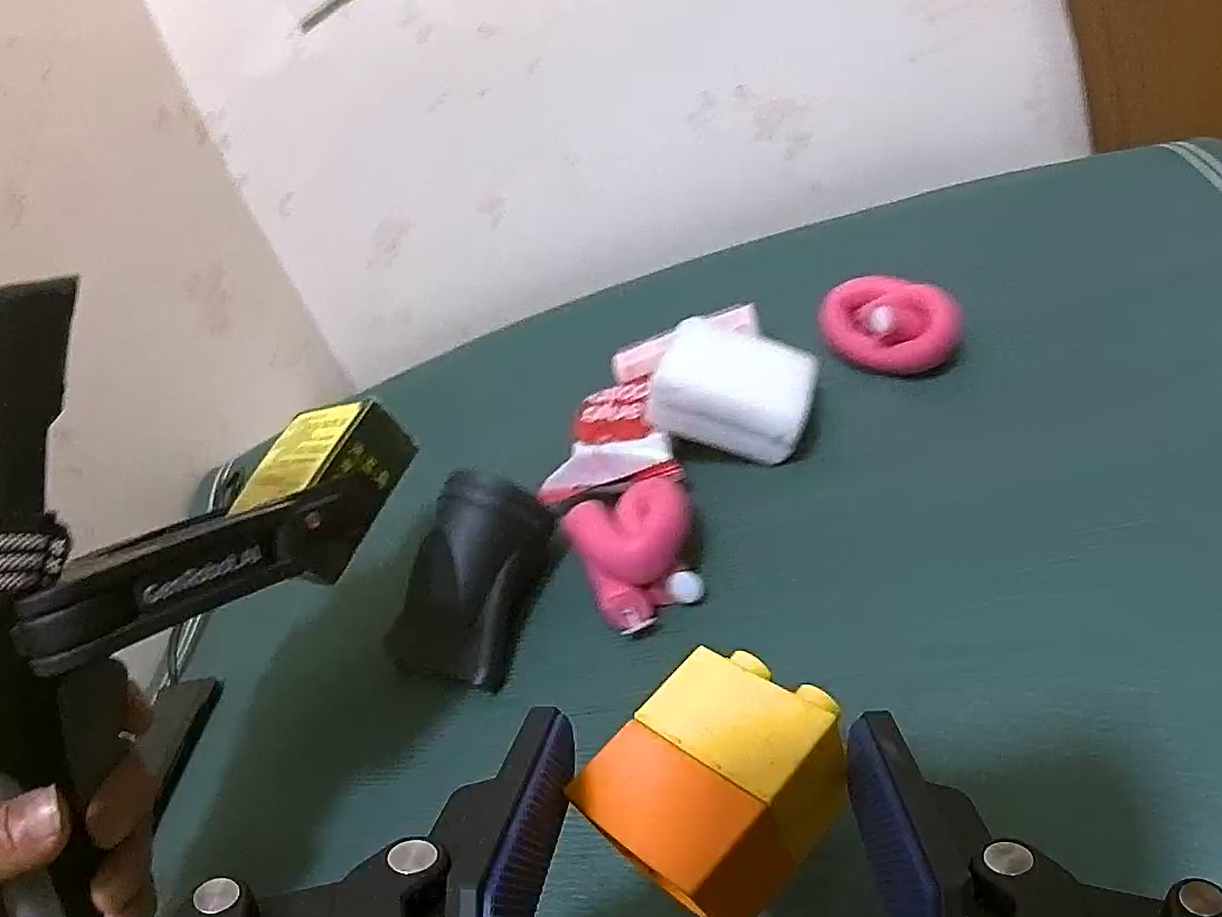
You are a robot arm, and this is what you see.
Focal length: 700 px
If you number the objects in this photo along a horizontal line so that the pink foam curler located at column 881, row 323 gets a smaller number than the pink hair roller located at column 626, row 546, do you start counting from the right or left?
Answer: right
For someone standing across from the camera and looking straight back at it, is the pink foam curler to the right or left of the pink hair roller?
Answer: left
